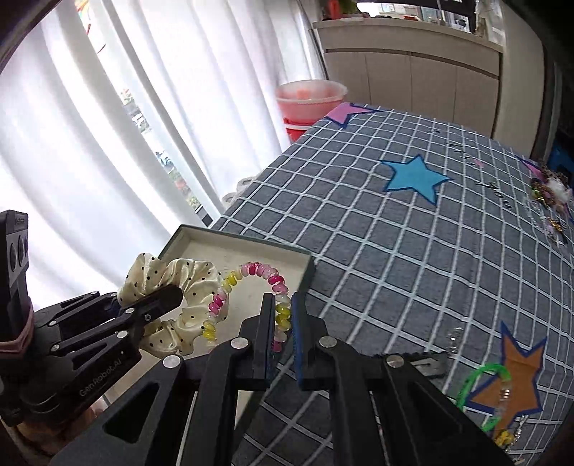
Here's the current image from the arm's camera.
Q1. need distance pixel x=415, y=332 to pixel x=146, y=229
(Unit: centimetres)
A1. approximately 67.3 cm

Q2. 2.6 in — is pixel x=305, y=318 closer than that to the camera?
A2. no

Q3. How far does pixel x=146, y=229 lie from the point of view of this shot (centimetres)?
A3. approximately 56.7 cm

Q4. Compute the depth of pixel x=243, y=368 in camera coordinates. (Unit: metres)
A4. approximately 0.069 m

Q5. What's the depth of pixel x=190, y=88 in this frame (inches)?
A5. approximately 21.7 in

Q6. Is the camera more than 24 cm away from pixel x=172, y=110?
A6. yes

